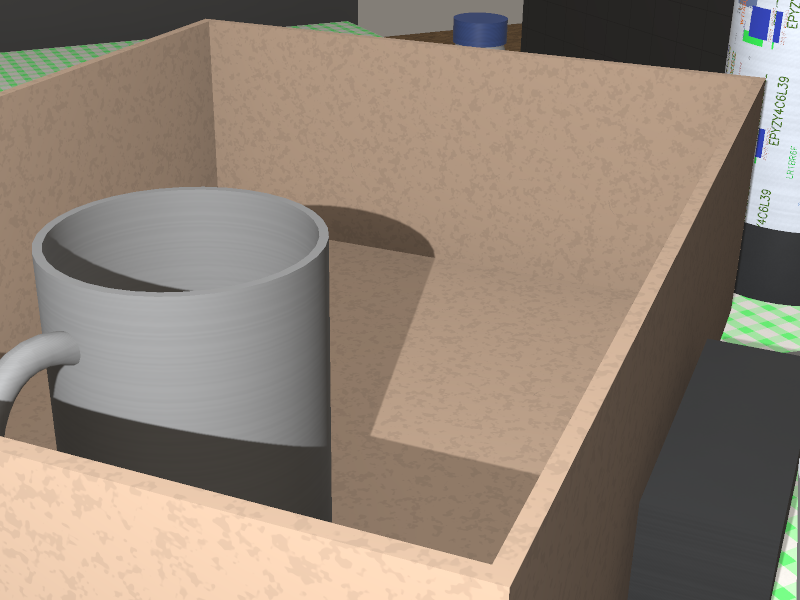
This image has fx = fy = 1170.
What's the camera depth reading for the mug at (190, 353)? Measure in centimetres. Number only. 33.3
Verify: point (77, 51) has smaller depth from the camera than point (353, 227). No.
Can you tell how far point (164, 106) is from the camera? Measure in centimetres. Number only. 61.3
